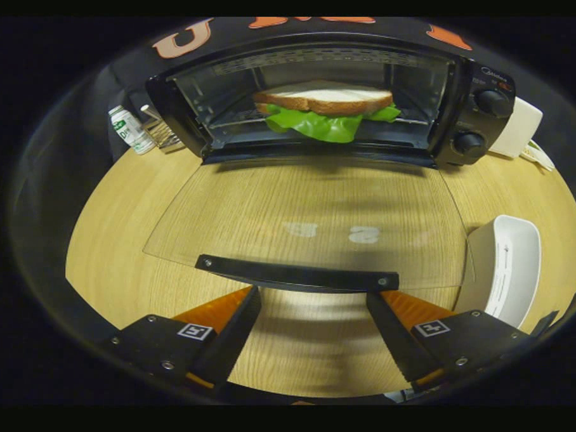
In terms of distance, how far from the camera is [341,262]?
19.1 cm

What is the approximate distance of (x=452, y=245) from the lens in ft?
0.530

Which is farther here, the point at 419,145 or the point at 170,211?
the point at 170,211

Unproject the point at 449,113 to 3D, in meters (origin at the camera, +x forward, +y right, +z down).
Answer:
(0.124, 0.144, -0.111)

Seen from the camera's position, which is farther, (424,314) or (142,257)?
(142,257)

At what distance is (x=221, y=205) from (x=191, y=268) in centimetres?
10.2

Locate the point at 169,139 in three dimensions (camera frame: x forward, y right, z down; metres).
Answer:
(0.414, -0.296, -0.212)

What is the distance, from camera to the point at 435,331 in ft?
0.198

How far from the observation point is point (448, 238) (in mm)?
166

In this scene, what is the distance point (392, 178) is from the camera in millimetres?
221

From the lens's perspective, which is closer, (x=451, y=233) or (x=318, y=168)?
(x=451, y=233)

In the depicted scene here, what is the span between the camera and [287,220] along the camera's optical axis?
23.1 centimetres

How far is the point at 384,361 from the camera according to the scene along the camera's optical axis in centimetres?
12.8

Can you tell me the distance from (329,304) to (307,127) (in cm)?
17.4

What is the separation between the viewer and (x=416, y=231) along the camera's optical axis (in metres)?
0.183

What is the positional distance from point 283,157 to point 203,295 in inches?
8.31

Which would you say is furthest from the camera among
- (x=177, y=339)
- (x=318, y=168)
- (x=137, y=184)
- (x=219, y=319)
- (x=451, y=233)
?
(x=137, y=184)

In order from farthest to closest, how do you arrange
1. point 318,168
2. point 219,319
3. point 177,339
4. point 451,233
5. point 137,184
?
1. point 137,184
2. point 318,168
3. point 451,233
4. point 219,319
5. point 177,339

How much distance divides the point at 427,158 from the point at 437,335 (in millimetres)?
206

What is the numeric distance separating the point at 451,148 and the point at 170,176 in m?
0.446

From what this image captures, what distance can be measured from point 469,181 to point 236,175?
32.6 cm

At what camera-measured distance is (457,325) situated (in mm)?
58

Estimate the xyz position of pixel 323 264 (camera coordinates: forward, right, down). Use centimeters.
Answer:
(19.4, 3.4, 5.4)
